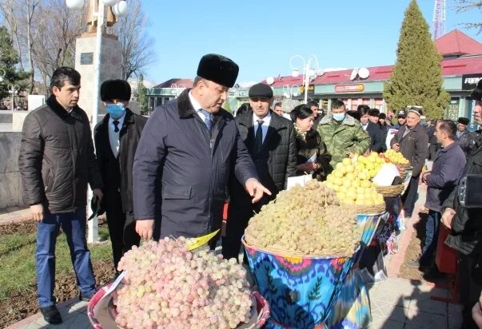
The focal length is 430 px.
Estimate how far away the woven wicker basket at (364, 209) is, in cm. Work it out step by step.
Endpoints: (344, 206), (385, 205)
Physical size: about 33.8 cm
Apparent size = sqrt((385 - 344)^2 + (206 - 205)^2) = 41 px
Distance = focal length * physical size / apparent size = 430 * 33.8 / 41 = 354.5 cm
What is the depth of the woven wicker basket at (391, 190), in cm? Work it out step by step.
Endpoints: (376, 189), (404, 187)
Physical size: about 30.1 cm
Apparent size = sqrt((404 - 376)^2 + (189 - 187)^2) = 28 px
Distance = focal length * physical size / apparent size = 430 * 30.1 / 28 = 462.2 cm
